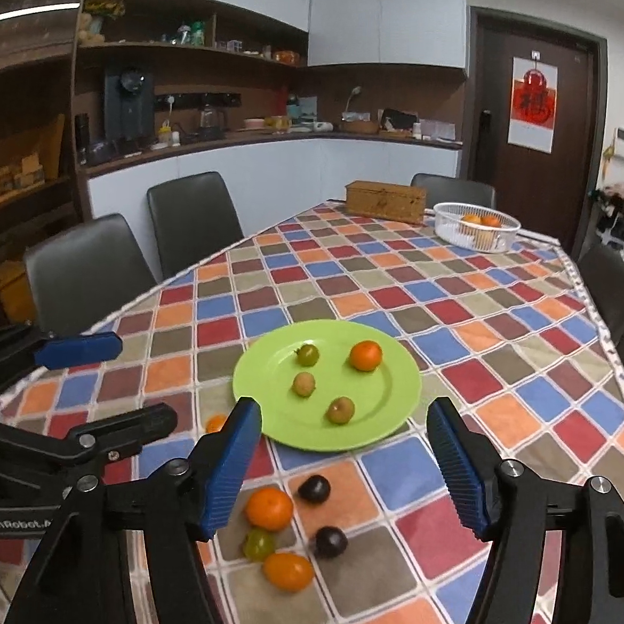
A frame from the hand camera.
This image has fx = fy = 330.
What's the depth of the green fruit at (258,543) in this frame (metres)? No need to be exact. Reply in plain English. Answer: It's 0.20 metres away.
Could you tell me the width of the green plate at (392,400) (metres)? No need to be exact. Reply in plain English. Answer: Close to 0.22 metres.
How far off is the white basket at (476,226) from whoever took this picture (metres)? No need to be exact. Reply in plain English. Answer: The depth is 0.76 metres.
How far is the green plate at (392,400) located from the green fruit at (258,543) (metres)? No need to be exact. Reply in plain English. Answer: They're about 0.21 metres apart.
